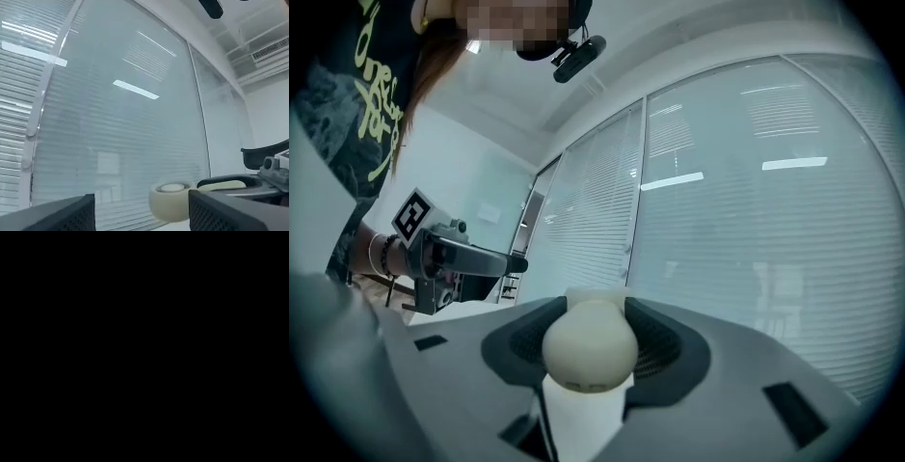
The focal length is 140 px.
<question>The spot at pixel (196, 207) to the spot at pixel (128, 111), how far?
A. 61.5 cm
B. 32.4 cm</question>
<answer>A.</answer>
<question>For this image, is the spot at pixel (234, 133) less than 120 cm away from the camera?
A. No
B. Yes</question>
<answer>A.</answer>
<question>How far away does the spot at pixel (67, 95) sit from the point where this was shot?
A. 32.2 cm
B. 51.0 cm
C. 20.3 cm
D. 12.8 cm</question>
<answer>B.</answer>
